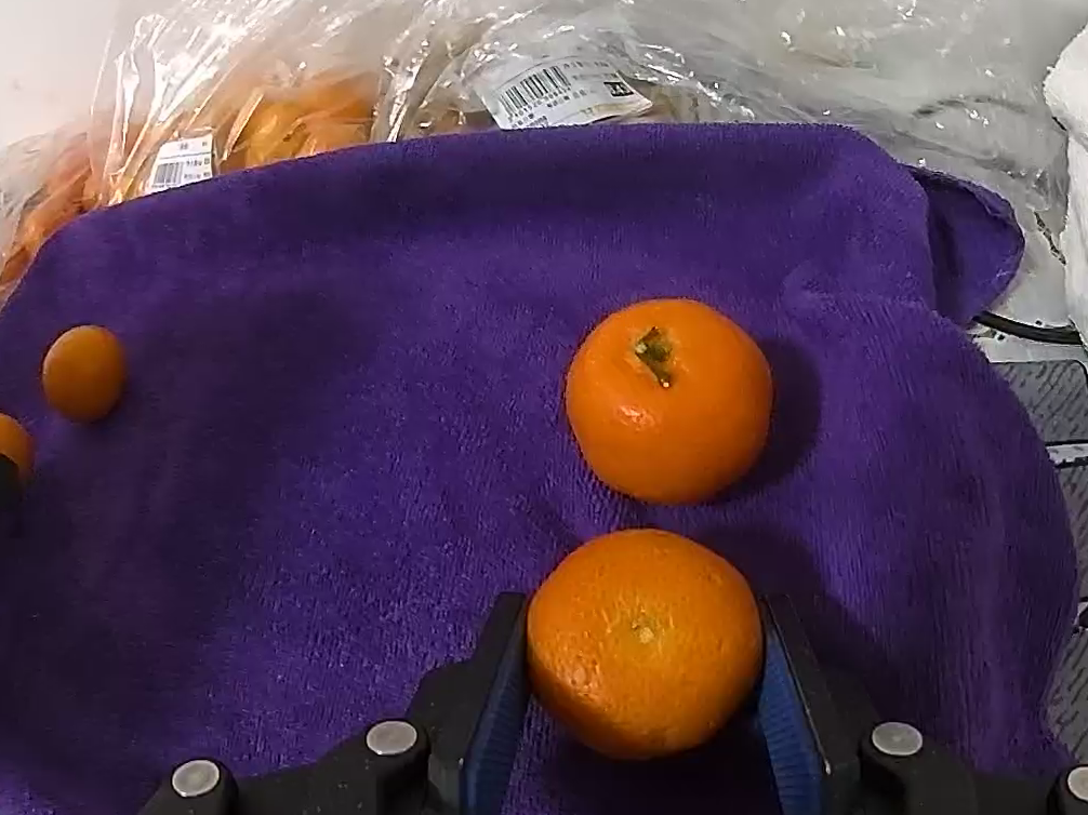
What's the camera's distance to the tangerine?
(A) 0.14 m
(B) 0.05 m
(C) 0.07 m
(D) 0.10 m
(D) 0.10 m
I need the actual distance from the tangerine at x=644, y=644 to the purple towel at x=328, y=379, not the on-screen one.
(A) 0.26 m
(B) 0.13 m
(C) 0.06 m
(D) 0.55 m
(B) 0.13 m
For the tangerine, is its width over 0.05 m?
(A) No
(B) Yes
(A) No
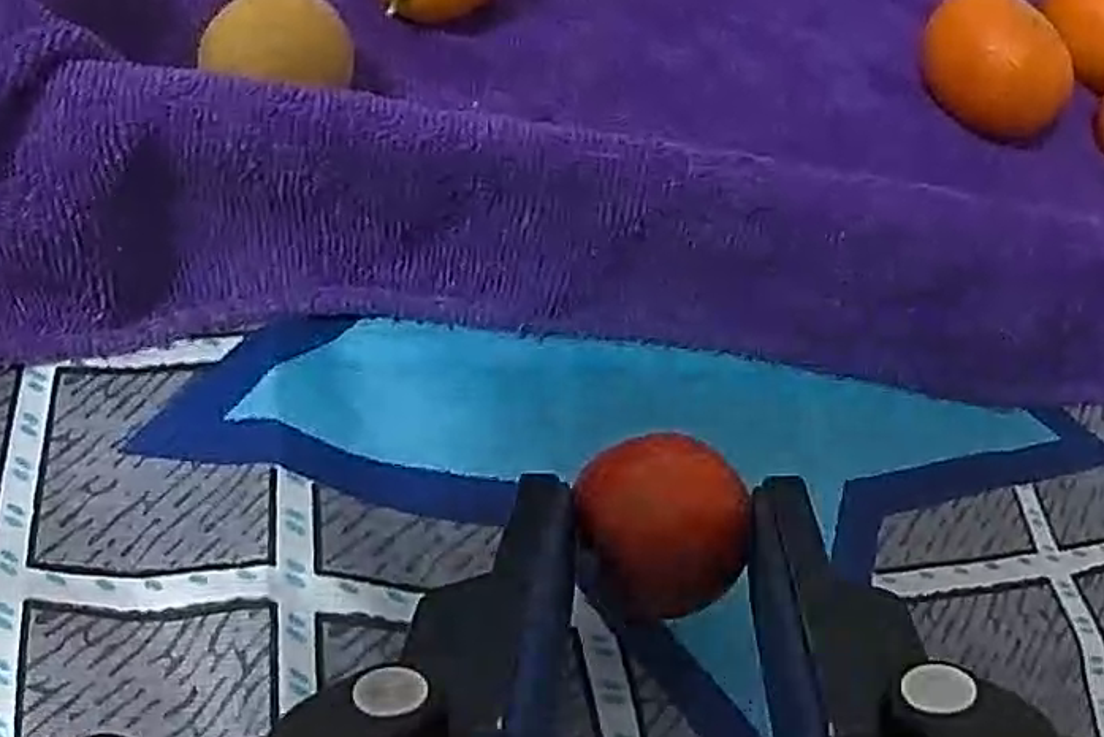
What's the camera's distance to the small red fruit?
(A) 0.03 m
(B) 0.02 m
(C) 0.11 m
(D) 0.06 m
(C) 0.11 m
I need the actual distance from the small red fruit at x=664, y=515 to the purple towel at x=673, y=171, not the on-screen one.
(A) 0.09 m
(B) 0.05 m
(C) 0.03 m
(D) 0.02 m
(B) 0.05 m
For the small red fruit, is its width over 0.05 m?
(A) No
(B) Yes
(A) No
